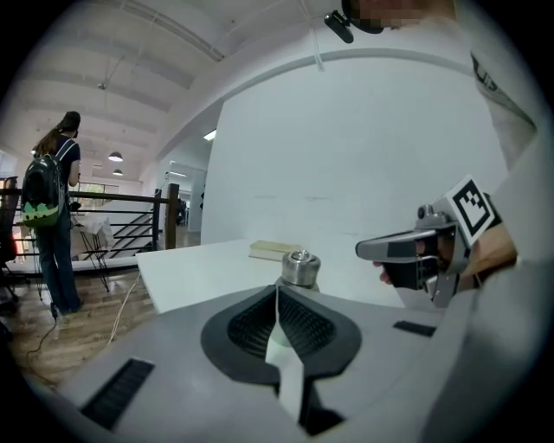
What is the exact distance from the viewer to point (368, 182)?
51.9 centimetres

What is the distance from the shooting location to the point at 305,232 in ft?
2.189

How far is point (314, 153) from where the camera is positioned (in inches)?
25.19

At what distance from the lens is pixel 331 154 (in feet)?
1.958

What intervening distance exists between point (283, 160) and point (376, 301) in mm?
773

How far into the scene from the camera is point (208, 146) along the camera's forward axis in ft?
12.941

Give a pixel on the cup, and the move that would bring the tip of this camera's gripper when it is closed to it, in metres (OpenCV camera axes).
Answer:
(299, 266), offset (0.020, 0.002, 0.044)

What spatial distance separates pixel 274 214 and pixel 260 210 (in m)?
0.103

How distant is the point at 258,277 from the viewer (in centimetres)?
37.9

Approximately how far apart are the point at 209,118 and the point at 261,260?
1962mm

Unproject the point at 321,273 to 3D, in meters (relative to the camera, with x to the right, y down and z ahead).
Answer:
(0.163, 0.190, 0.441)

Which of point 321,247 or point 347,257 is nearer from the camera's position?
point 347,257

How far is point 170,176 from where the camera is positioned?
398.2 centimetres

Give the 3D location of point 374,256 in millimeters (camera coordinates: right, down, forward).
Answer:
(122, 44, 138)

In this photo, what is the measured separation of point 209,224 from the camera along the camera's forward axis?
1078 millimetres

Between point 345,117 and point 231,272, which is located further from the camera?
point 345,117

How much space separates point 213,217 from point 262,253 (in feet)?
2.378

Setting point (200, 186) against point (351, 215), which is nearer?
point (351, 215)
